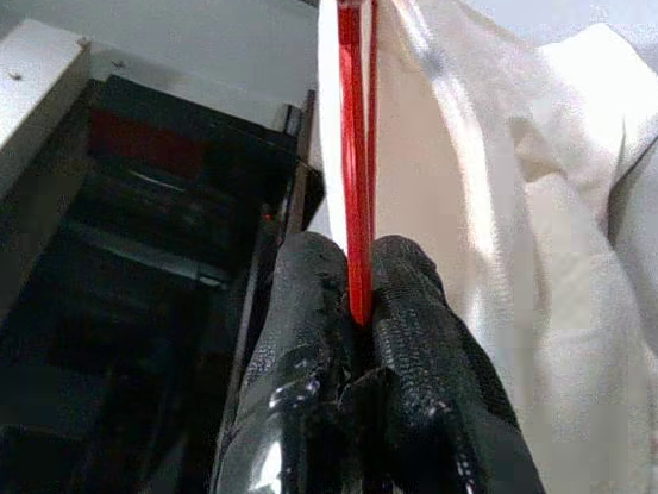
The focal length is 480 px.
**Question:** Give the range difference of the surface at 586,158 relative to the surface at 387,243. A rough figure will do. Use a full sentence.
**Answer:** Compared with the surface at 387,243, the surface at 586,158 is farther from the lens by 17 cm.

**Question:** So how far is the surface at 599,189 from the surface at 561,145? A rough figure will do. Use a full sentence.
**Answer:** The distance separating the surface at 599,189 and the surface at 561,145 is roughly 4 cm.

**Question:** Taking depth into account, what's the distance between the surface at 586,158 and the surface at 605,206? A rough figure will do. Use a full sentence.
**Answer:** In the real scene, the surface at 586,158 and the surface at 605,206 are separated by 3 cm, point to point.

